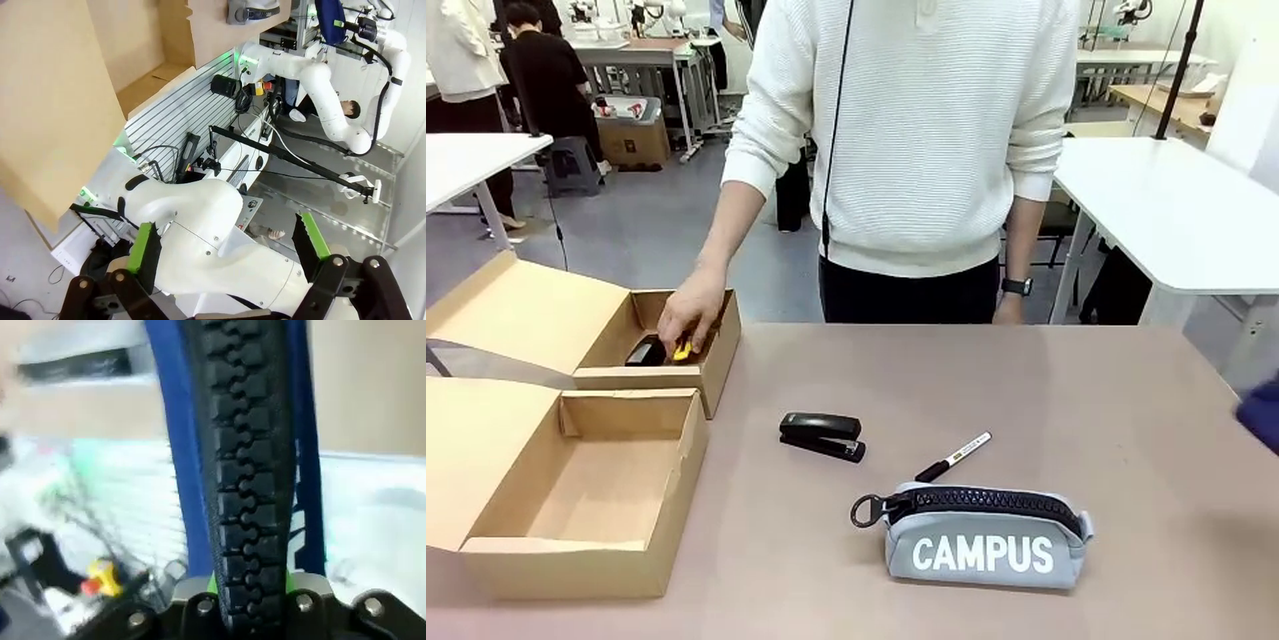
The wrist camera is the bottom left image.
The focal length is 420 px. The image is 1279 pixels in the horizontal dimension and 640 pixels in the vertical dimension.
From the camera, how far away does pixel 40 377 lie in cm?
42.9

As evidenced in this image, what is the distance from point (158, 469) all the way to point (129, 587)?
0.21m

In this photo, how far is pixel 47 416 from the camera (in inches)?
24.98

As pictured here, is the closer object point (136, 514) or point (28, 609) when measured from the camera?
point (136, 514)

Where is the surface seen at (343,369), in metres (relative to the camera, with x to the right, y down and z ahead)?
(0.109, -0.092, 0.338)

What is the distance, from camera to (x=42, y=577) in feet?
7.13

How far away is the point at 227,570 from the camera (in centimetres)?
9.7

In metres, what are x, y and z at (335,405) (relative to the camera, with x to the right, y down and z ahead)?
(0.107, -0.064, 0.360)

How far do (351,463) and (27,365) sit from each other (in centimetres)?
40.7

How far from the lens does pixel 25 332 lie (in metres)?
0.57

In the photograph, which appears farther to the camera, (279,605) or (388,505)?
(388,505)

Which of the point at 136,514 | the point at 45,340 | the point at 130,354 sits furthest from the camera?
the point at 136,514

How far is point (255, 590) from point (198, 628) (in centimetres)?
1.9

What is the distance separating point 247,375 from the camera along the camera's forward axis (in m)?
0.08

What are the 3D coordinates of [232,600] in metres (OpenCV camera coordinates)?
(0.004, 0.029, 0.099)

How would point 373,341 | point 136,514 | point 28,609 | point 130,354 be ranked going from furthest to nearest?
1. point 28,609
2. point 136,514
3. point 130,354
4. point 373,341

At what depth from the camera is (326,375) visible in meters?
0.35

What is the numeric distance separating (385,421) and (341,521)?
9.43 inches

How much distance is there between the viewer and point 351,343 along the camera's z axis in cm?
32.3

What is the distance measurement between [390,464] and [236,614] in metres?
0.45

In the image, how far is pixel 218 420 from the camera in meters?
0.09

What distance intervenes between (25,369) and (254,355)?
433mm

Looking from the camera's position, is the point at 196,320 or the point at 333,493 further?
the point at 333,493
